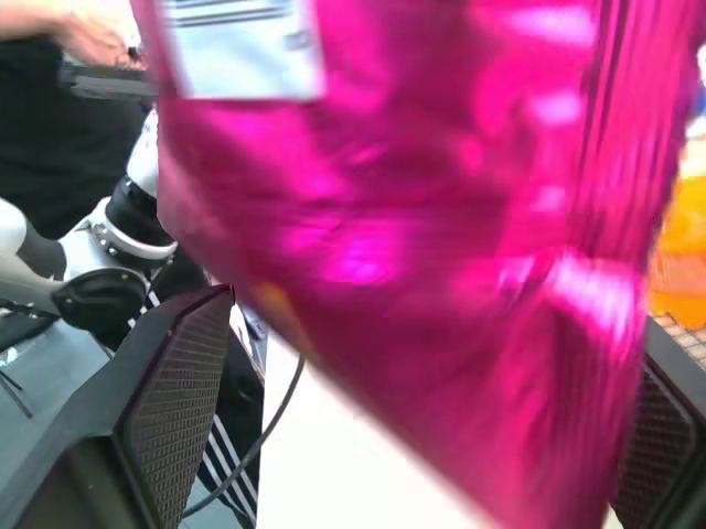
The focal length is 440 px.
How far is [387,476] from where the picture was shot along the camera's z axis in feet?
0.948

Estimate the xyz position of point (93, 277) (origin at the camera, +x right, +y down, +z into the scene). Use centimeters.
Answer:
(-18.9, 1.0, 32.1)

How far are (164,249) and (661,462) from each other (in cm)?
34.2

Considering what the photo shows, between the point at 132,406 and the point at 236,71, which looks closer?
the point at 132,406

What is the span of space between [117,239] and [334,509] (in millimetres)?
245

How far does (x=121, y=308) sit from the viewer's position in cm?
34.5

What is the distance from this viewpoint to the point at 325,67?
78mm

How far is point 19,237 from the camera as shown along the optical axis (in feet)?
0.932

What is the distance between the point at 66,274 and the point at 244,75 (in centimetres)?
30.1

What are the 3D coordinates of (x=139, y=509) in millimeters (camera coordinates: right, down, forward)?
(-30, 36, 62)

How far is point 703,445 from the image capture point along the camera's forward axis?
0.056 m

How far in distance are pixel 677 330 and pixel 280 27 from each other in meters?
0.336

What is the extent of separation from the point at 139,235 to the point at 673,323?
15.42 inches

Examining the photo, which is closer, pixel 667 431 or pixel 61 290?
pixel 667 431

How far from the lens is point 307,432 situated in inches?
13.65

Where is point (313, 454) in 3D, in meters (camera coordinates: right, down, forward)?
(-0.025, 0.145, 0.327)

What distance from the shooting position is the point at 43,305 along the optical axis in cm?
31.4

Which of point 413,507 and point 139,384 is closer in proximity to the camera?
point 139,384

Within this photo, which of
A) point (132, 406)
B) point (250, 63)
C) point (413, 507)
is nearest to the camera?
point (132, 406)

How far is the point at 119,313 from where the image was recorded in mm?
346

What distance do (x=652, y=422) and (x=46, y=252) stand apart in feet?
1.158

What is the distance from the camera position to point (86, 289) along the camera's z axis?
32.1cm

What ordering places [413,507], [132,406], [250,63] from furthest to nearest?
[413,507] → [250,63] → [132,406]
